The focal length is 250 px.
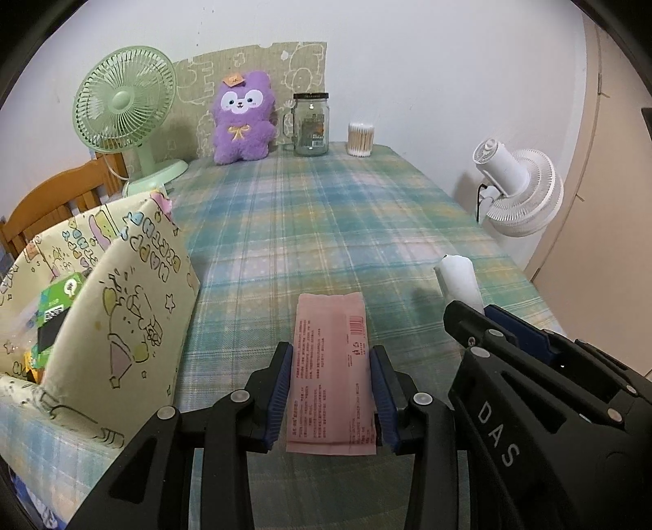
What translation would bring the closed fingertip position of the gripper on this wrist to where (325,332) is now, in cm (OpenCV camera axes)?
(-0.1, -1.0, -0.2)

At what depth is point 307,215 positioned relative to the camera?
29.3cm

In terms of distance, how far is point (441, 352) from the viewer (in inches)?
6.48

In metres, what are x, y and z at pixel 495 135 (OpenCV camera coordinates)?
(0.536, -0.481, 0.566)

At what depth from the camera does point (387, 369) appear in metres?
0.097

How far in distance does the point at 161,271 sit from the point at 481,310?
0.193 m

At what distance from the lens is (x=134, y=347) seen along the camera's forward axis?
9.6 centimetres

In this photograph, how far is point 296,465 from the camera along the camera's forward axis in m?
0.111

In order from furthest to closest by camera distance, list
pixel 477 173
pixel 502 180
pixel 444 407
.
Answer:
pixel 477 173, pixel 502 180, pixel 444 407

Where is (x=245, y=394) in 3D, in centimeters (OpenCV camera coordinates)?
(-2.9, 3.8, 7.7)

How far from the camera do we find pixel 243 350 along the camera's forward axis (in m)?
0.164

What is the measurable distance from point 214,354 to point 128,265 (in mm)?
88

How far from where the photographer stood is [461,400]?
2.68 inches

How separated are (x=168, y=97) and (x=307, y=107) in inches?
10.93

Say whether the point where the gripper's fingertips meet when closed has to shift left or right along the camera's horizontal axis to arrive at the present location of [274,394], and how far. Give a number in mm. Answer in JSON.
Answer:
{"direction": "left", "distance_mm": 19}

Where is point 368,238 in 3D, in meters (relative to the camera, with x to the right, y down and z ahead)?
(0.042, -0.050, 0.260)

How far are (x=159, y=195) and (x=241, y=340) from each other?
0.385 feet

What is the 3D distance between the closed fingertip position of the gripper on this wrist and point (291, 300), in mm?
77

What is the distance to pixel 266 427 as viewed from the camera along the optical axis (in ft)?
0.224

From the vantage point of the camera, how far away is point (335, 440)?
0.305 ft

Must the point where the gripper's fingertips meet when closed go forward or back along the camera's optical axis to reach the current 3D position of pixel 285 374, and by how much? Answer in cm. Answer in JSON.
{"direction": "back", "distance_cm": 2.7}

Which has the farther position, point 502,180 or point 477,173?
point 477,173

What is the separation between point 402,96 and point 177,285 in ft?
2.154

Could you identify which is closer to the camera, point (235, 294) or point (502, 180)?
point (235, 294)

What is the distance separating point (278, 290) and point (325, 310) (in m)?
0.078

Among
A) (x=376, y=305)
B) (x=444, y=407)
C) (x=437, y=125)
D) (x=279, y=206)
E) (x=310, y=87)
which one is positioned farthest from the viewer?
(x=437, y=125)
